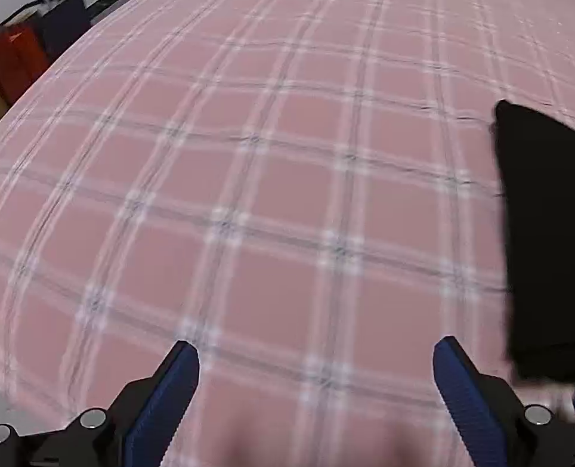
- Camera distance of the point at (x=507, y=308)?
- 22.2 cm
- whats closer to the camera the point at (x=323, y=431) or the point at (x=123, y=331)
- the point at (x=323, y=431)
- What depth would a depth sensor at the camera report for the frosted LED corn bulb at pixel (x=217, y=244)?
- can't see any frosted LED corn bulb
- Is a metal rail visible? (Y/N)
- N
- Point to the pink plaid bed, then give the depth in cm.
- (x=257, y=188), 29.1 cm
